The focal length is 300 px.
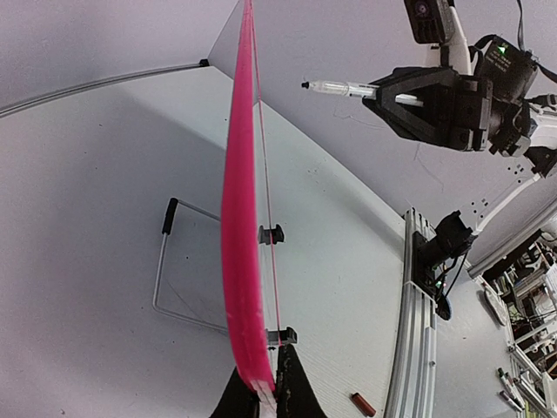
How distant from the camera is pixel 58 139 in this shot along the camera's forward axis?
0.348 metres

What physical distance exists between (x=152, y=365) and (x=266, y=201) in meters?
0.326

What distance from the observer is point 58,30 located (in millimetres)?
337

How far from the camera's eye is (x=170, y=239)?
1.162 ft

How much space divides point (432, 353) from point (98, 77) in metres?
0.841

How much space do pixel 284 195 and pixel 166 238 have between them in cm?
25.4

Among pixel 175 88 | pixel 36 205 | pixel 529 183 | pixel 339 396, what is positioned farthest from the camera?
pixel 175 88

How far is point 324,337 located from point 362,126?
570 millimetres

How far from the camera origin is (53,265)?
0.813 feet

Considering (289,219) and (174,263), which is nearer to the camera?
(174,263)

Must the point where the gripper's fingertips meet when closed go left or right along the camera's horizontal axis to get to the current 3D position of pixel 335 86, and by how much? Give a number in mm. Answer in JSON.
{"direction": "right", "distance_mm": 40}

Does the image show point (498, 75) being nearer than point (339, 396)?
Yes

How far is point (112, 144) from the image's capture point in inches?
15.87

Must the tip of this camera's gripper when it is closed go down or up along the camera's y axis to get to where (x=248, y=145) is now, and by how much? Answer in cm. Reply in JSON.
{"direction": "up", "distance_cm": 6.4}

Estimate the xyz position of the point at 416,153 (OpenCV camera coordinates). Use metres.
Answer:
(0.389, -0.134, 0.721)

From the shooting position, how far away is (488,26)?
19.51 inches

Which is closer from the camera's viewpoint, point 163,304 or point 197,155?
point 163,304

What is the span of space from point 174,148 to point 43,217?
0.247 meters

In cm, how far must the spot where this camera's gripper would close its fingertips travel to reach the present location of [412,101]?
21.2

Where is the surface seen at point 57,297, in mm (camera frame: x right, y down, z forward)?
(-212, 92, 230)

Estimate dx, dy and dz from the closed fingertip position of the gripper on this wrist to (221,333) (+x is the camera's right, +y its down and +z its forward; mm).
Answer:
(-56, 92, 213)

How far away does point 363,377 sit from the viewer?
355mm

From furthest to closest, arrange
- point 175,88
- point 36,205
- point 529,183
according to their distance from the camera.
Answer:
point 175,88 > point 529,183 > point 36,205

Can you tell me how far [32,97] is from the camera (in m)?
0.372

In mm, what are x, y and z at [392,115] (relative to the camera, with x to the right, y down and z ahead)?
(90, -65, 200)

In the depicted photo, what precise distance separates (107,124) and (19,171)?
0.175 meters

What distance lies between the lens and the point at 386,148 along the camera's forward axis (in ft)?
2.465
